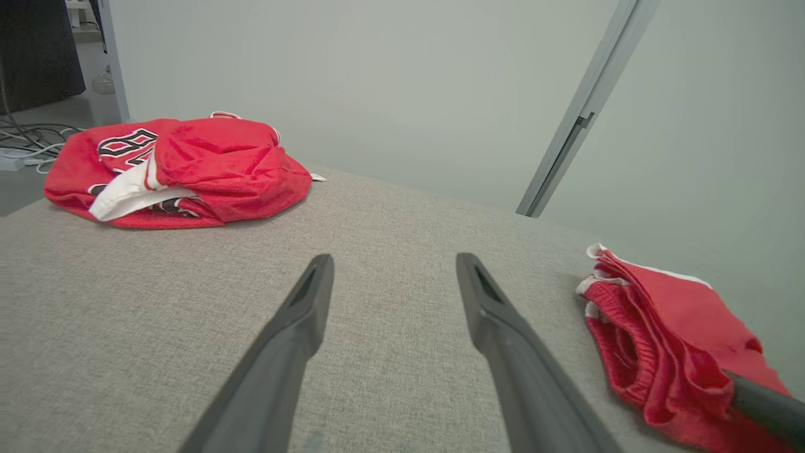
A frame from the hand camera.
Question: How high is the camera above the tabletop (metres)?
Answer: It's 0.181 metres up.

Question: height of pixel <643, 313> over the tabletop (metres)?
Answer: It's 0.045 metres up.

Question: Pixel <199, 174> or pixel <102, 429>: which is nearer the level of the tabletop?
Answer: It's pixel <102, 429>.

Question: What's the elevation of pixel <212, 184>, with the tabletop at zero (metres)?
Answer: Its height is 0.040 metres.

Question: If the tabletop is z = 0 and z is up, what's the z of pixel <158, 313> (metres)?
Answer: It's 0.000 metres up.

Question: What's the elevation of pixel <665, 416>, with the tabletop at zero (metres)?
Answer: It's 0.017 metres up.

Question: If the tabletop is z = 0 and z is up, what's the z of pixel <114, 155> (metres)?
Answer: Its height is 0.027 metres.

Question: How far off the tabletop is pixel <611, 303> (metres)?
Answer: It's 0.033 metres up.

